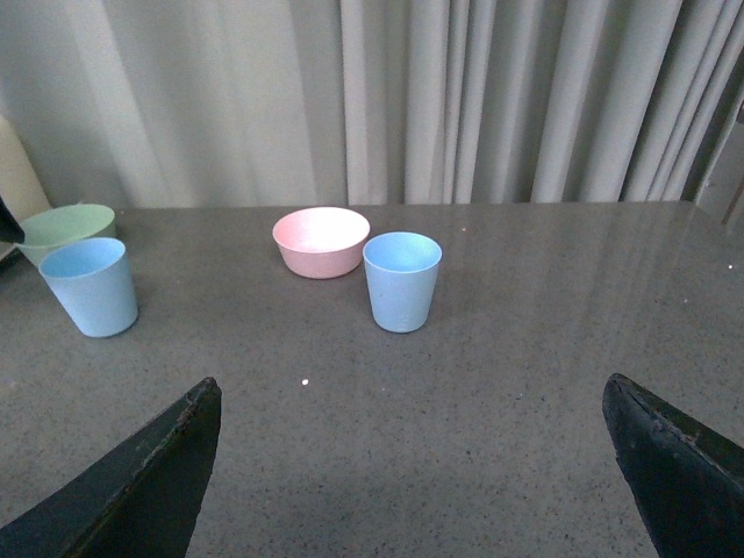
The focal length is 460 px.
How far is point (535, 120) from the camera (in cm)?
70.9
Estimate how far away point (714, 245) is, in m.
0.632
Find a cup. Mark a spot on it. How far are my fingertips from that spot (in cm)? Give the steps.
Where the fingertips would meet: at (408, 388), depth ≈ 10.0 cm
Cup: at (401, 260), depth ≈ 49.7 cm
Forward = object depth - fingertip depth = 49.7 - 10.0 = 39.7 cm
Right of the fingertips ≈ 2.3 cm
Down from the fingertips ≈ -4.8 cm
Straight-line distance = sqrt(forward^2 + right^2 + down^2) = sqrt(39.7^2 + 2.3^2 + (-4.8)^2) = 40.1 cm
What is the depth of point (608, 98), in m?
0.669
